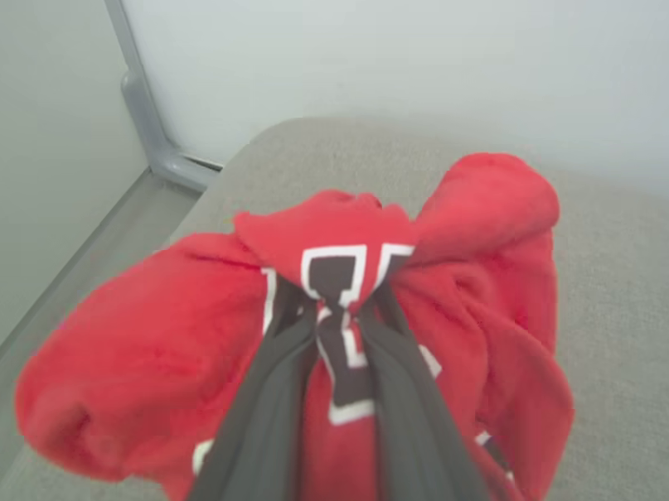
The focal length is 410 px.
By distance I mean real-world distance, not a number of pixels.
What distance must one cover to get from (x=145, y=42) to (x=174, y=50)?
0.182 feet

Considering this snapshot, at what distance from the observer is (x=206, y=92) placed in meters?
0.669

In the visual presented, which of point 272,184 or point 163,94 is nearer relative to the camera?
point 272,184

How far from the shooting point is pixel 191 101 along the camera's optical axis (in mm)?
696

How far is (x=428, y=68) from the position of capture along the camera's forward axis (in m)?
0.490

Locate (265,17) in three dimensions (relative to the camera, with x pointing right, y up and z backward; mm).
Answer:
(-91, 307, -529)

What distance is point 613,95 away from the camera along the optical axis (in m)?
0.425

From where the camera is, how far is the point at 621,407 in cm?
23.7

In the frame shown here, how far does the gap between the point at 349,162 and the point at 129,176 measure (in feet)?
1.577

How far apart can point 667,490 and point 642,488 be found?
15 mm

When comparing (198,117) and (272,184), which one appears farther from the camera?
(198,117)

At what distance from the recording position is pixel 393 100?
540 millimetres

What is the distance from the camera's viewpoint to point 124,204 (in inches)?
28.06

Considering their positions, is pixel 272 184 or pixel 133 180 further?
pixel 133 180

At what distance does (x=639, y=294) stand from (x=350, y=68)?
42.1 cm

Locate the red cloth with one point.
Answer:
(472,290)

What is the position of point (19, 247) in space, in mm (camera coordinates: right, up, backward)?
(-421, 5, -549)

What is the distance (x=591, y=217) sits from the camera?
34.5 cm
